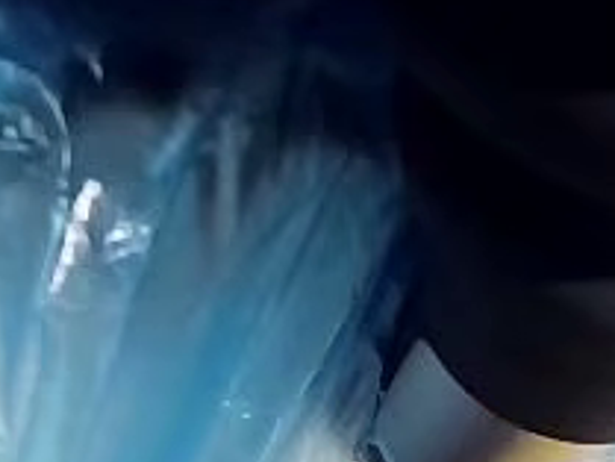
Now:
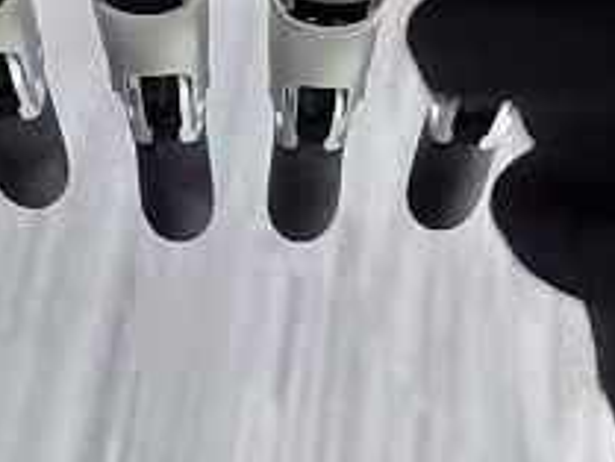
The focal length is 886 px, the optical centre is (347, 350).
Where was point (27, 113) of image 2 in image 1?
moved
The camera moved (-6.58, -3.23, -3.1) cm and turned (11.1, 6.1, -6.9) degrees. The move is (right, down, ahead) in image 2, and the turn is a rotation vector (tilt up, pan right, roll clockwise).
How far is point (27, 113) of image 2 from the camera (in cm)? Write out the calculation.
Match in image 1: it moved, so can't triangulate
Estimated depth ≈ 19.3 cm
